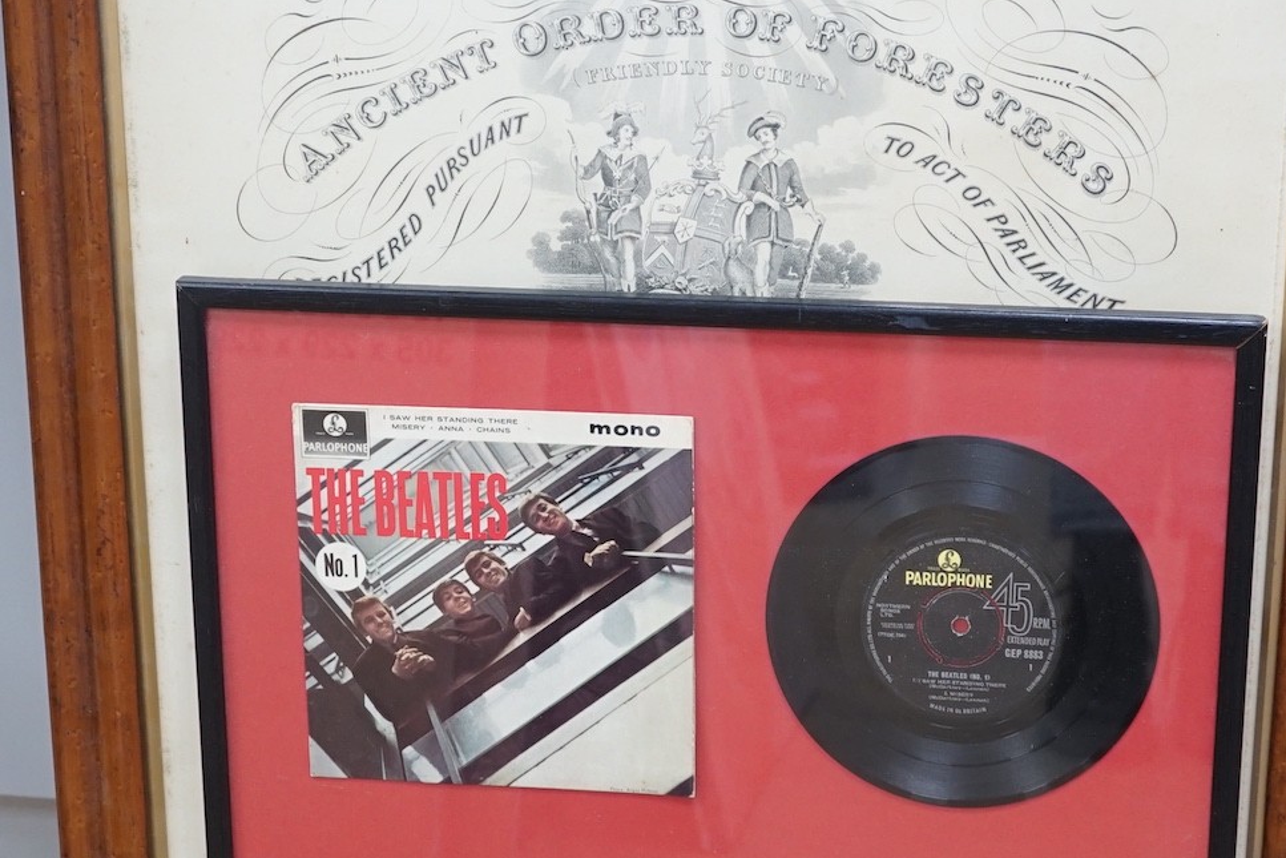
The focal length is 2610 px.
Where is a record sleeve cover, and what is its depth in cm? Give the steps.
Position in the image: (498, 596)
Edge pixels: (299, 490), (693, 700)
Span in pixels = sqrt((693 - 299)**2 + (700 - 490)**2) = 446 px
True span ~ 20.3 cm
Distance = focal length * true span / span in pixels = 2610 * 20.3 / 446 = 118.8 cm
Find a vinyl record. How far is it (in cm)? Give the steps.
Position in the image: (963, 621)
Edge pixels: (771, 579), (1153, 663)
Span in pixels = sqrt((1153 - 771)**2 + (663 - 579)**2) = 391 px
True span ~ 17.4 cm
Distance = focal length * true span / span in pixels = 2610 * 17.4 / 391 = 116.1 cm
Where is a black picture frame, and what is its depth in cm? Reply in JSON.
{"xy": [806, 334], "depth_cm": 114.4}
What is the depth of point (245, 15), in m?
1.164
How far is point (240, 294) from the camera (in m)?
1.169
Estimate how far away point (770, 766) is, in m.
1.186
